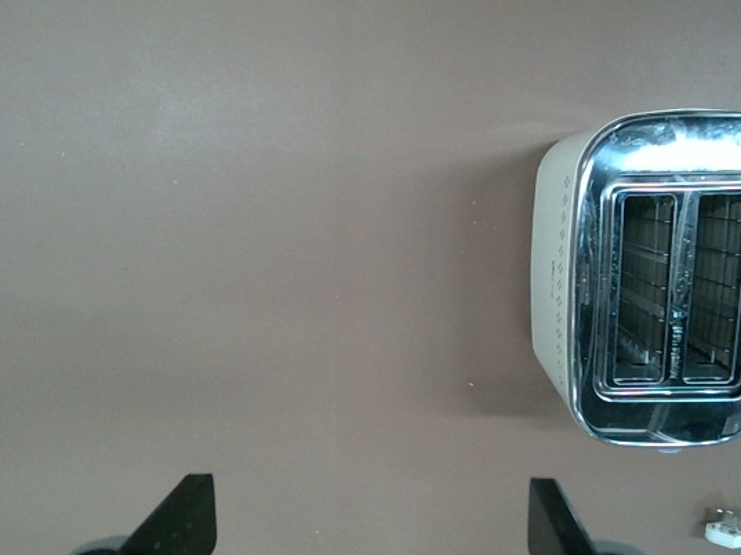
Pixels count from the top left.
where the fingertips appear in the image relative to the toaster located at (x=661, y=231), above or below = below
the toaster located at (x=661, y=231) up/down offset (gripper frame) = up 80 mm
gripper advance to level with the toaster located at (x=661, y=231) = 238 mm
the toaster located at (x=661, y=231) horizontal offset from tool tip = right 197 mm
